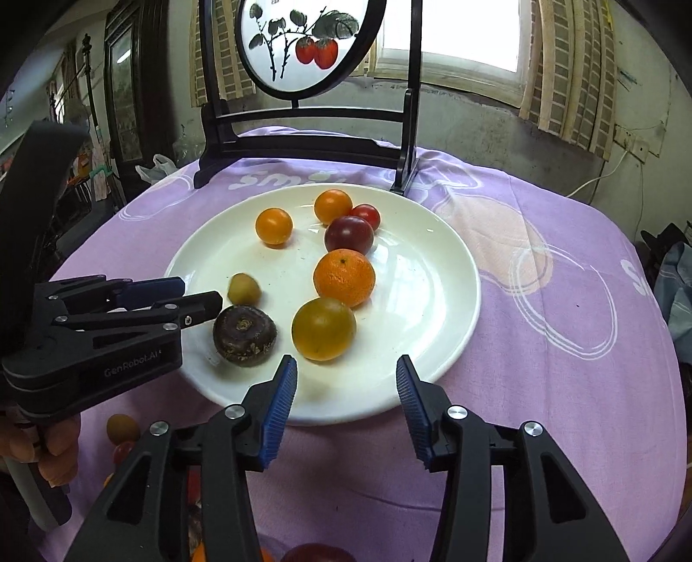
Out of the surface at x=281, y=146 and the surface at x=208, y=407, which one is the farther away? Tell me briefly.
Looks like the surface at x=281, y=146.
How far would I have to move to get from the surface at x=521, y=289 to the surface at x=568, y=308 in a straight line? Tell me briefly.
About 58 mm apart.
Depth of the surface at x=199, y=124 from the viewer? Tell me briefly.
Around 1042 mm.
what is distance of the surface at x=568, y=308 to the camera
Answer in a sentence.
It's roughly 193 mm from the lens.
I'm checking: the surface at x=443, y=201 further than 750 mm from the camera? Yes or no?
no
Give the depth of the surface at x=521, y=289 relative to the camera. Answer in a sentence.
It's roughly 212 mm from the lens.
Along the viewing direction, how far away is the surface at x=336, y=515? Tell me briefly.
Somewhere near 110 mm.
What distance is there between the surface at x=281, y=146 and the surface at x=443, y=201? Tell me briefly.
Looks like 264 mm.
